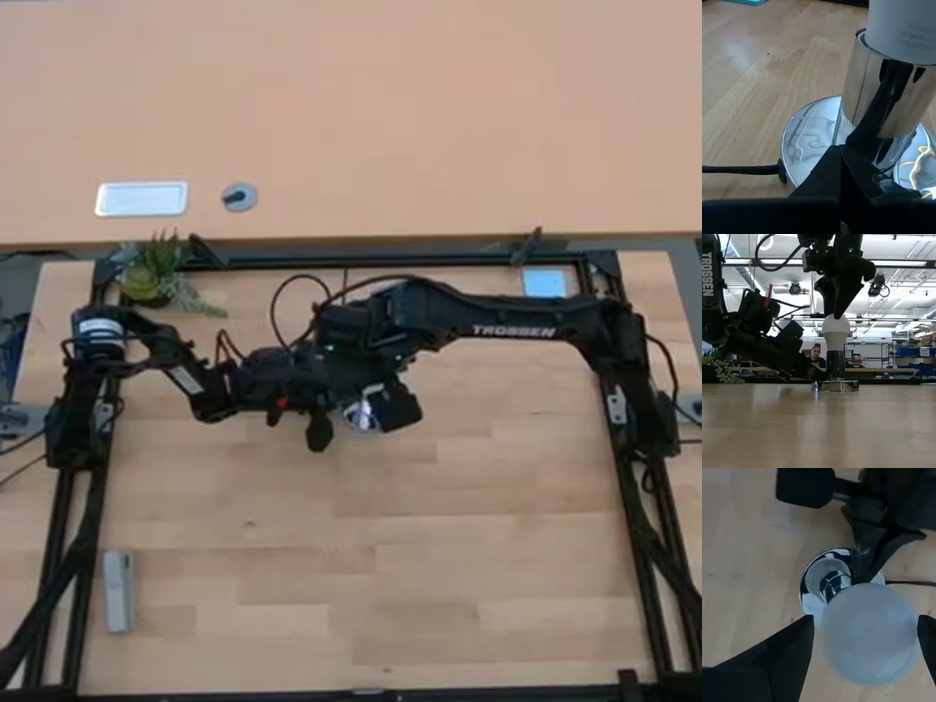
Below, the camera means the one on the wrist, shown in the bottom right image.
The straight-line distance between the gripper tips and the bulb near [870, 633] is 0.6 centimeters.
